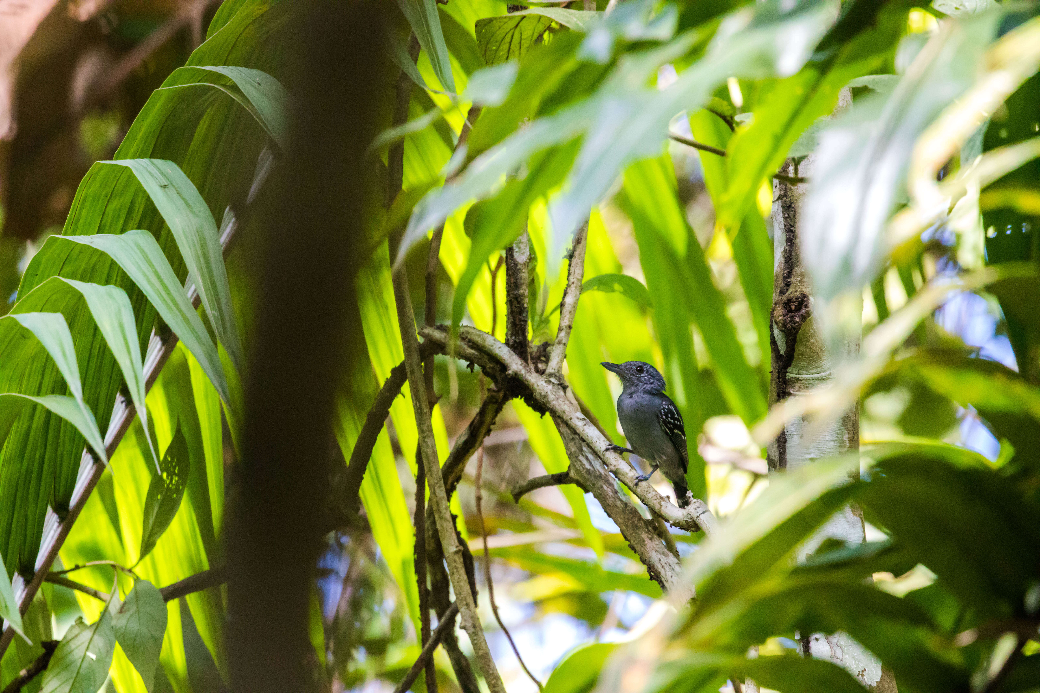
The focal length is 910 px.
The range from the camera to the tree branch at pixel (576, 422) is 616 millimetres.
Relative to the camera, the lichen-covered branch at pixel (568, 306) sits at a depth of 685 millimetres.
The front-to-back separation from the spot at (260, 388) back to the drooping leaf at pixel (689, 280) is 409 millimetres.
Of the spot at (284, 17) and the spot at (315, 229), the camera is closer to the spot at (315, 229).
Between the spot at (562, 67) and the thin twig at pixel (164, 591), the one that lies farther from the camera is the thin twig at pixel (164, 591).
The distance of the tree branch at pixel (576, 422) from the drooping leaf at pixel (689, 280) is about 291 millimetres.
